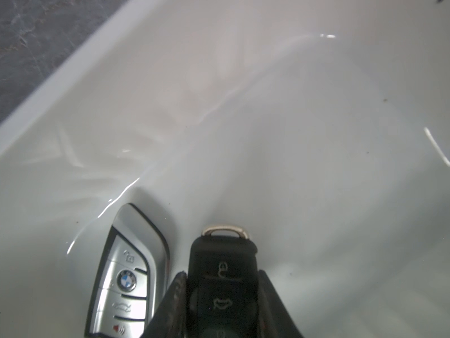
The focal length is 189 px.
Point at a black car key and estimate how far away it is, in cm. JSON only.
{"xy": [218, 251], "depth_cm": 8.6}
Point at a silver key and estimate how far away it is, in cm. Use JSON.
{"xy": [128, 272], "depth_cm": 10.4}
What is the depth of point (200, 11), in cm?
11.2
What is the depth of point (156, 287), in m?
0.104
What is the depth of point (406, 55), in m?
0.106
